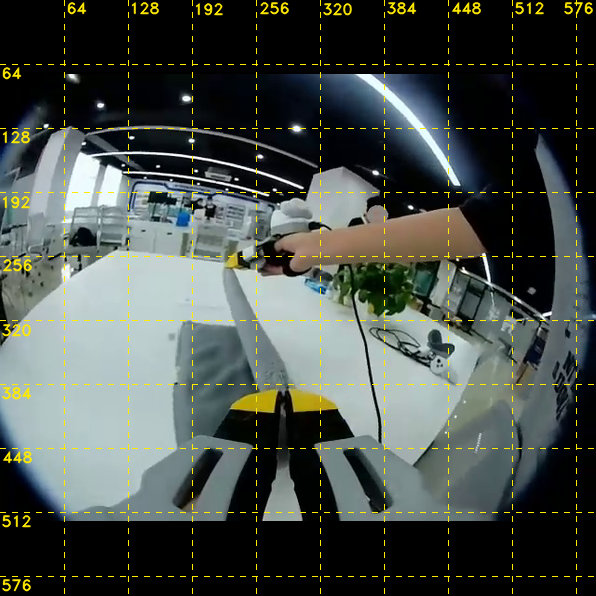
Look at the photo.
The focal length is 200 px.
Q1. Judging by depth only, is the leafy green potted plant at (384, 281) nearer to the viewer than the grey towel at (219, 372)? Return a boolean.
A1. False

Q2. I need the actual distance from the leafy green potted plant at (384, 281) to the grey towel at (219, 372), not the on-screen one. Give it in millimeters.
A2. Roughly 689 mm

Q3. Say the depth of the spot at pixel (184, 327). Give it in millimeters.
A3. Roughly 401 mm

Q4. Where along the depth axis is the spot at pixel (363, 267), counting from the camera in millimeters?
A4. Roughly 843 mm

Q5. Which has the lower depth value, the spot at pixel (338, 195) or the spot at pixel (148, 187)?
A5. The spot at pixel (338, 195)

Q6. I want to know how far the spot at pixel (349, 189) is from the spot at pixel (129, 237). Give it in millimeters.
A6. Roughly 3705 mm

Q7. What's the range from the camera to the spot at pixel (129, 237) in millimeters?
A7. Roughly 1900 mm

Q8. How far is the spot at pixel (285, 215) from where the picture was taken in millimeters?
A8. Roughly 328 mm

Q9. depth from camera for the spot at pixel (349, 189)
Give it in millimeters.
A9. Roughly 3123 mm

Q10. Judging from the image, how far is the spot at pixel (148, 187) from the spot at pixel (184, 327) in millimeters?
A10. Roughly 7318 mm

